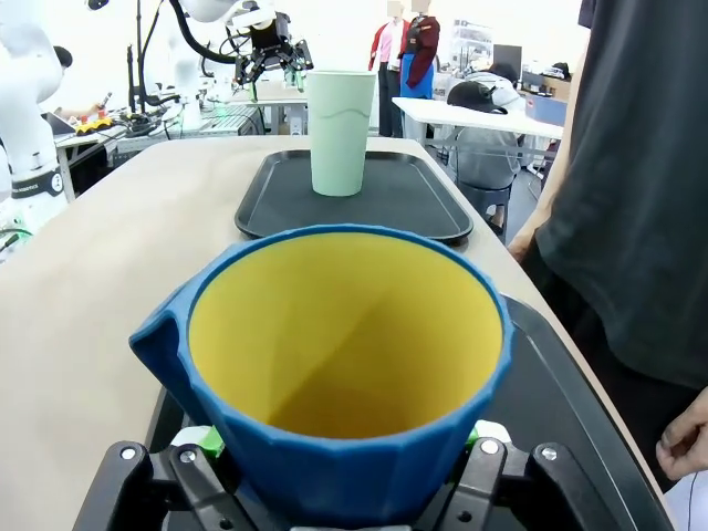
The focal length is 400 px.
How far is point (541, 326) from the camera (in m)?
0.285
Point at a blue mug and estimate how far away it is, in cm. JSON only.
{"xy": [343, 354], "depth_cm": 14.1}
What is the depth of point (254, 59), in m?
0.671
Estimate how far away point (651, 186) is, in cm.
25.4
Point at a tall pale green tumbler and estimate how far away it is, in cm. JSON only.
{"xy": [340, 96], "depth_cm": 44.0}
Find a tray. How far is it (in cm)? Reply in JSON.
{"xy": [404, 196], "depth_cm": 53.1}
